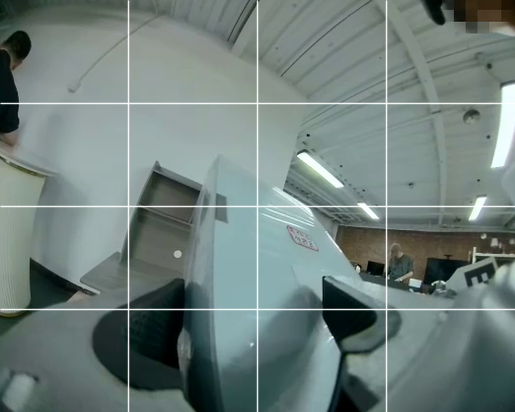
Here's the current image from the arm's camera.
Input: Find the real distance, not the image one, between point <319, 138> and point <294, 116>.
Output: 3.4 ft
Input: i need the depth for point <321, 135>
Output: 7.2 ft
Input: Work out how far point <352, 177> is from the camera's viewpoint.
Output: 9.6 ft
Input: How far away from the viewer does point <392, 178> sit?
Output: 7.7 ft
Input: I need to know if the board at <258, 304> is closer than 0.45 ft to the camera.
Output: Yes
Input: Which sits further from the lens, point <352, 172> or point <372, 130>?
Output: Point <352, 172>
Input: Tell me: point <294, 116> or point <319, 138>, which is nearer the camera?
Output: Point <294, 116>
